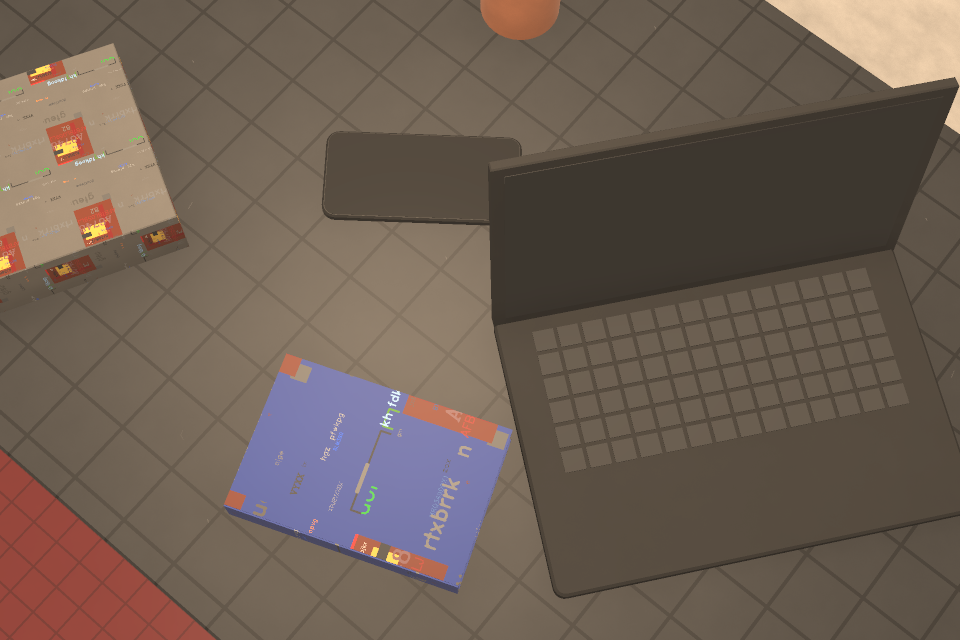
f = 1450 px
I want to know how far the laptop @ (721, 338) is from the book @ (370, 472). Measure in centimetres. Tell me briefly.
It's about 28.3 cm.
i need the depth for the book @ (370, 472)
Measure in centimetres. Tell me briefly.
Close to 103.6 cm.
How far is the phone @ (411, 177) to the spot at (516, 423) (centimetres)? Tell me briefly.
Just about 21.6 cm.
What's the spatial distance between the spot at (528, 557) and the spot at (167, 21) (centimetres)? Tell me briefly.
Looks like 52.9 cm.
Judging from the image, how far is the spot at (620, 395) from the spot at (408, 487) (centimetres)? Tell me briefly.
Straight line: 17.3 cm.
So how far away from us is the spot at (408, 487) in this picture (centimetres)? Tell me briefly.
Roughly 103.2 cm from the viewpoint.
